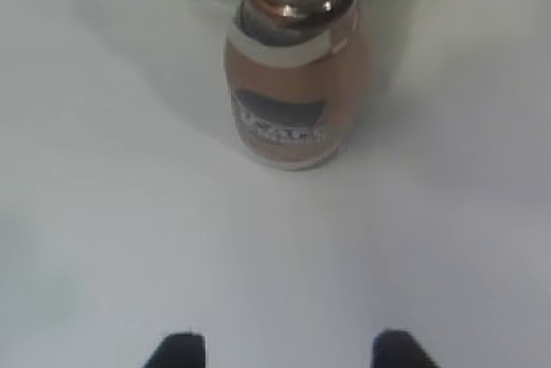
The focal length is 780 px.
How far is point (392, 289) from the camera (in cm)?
35.3
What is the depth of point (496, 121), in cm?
37.2
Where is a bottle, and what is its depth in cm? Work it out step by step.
Pixel: (296, 48)
Edges: (233, 23), (358, 14)
Apparent size = √((358 - 233)² + (23 - 14)²) = 125 px
Physical size ≈ 4.4 cm
Depth = focal length × physical size / apparent size = 780 × 4.4 / 125 = 27.5 cm
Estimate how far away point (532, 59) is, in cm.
38.0
